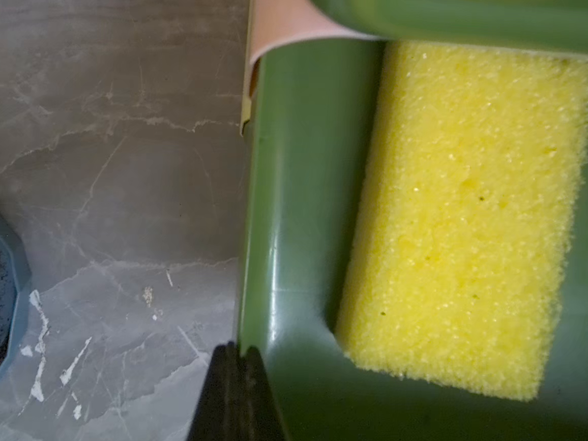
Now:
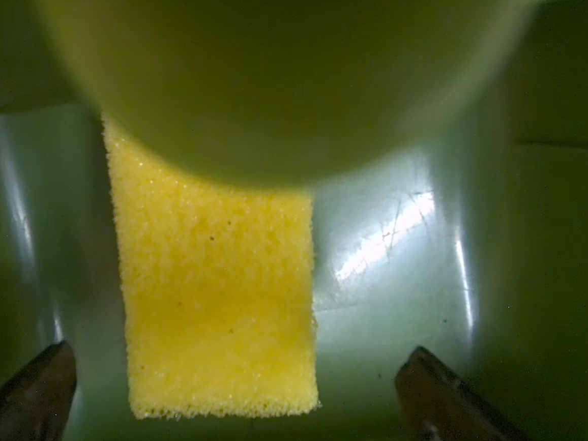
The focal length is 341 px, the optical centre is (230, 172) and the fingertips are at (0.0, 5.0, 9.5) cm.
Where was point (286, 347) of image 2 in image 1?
[523, 326]
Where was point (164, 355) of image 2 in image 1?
[407, 305]
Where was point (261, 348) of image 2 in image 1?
[499, 321]
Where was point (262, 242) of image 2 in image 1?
[524, 214]
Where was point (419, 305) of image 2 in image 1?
out of view
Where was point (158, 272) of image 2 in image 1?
[423, 220]
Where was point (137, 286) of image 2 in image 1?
[400, 229]
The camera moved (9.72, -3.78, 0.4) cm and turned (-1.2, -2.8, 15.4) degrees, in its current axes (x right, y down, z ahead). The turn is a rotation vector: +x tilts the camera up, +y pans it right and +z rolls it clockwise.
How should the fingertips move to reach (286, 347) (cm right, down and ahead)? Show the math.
In image 1: (523, 326)
Lens distortion: small
Corrected for the turn = (523, 326) rotated by (1.2, 2.8, -15.4) degrees = (582, 236)
Shift in x = 582 - 286 = 296 px
Pixels from centre = 582 - 230 = 352 px
Depth = (focal length × move right - pixels from centre × move ahead) / shift = (341 × 9.72 - 352 × 0.4) / 296 = (3314.52 - 140.8) / 296 = 3173.72 / 296 = 10.7 cm
Right of the camera ≈ 1.7 cm
Down from the camera ≈ 5.1 cm
From the fingertips = (right, down, depth) - fingertips = (1.7, 5.1, 10.7) - (0.0, 5.0, 9.5) = (1.7, 0.1, 1.2) cm
Between the fingers? maybe
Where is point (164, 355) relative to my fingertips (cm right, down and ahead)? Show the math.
In image 1: (407, 305)
Lens distortion: small
Corrected for the turn = (407, 305) rotated by (1.2, 2.8, -15.4) degrees = (456, 246)
Shift in x = 456 - 164 = 292 px
Pixels from centre = 456 - 230 = 226 px
Depth = (focal length × move right - pixels from centre × move ahead) / shift = (341 × 9.72 - 226 × 0.4) / 292 = (3314.52 - 90.4) / 292 = 3224.12 / 292 = 11.0 cm
Right of the camera ≈ -2.1 cm
Down from the camera ≈ 5.5 cm
From the fingertips = (right, down, depth) - fingertips = (-2.1, 5.5, 11.0) - (0.0, 5.0, 9.5) = (-2.1, 0.5, 1.5) cm
Between the fingers? maybe
